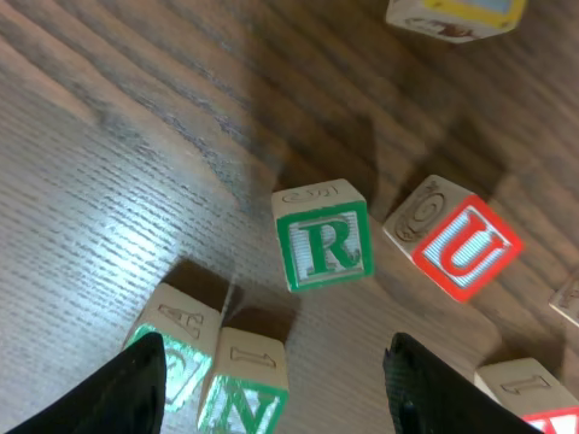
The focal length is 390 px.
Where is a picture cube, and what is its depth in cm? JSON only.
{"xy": [247, 381], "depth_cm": 14.5}
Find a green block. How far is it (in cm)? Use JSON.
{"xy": [244, 404], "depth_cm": 14.7}
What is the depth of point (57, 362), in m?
0.173
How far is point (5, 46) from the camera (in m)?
0.134
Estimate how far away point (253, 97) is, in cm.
14.2
